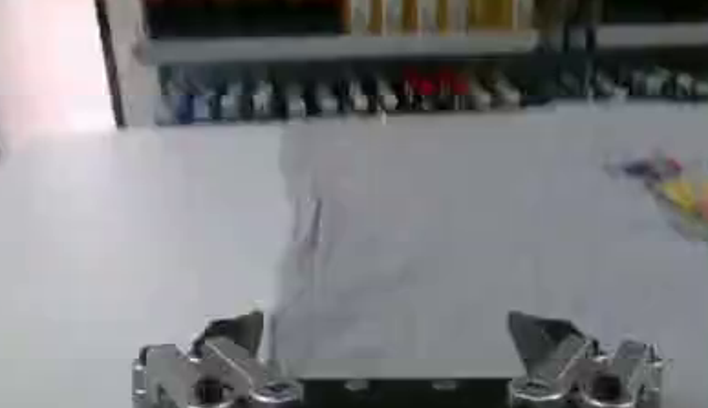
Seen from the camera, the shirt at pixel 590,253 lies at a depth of 38.2 cm.
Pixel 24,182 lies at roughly 49.0 cm from the camera.
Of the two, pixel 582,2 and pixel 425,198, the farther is pixel 582,2.
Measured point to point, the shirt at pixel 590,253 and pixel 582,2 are 97.4 cm apart.
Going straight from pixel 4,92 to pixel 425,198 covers 187.2 cm.
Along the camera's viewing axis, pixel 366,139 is 56.0 cm out.
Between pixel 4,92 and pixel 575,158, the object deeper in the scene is pixel 4,92.
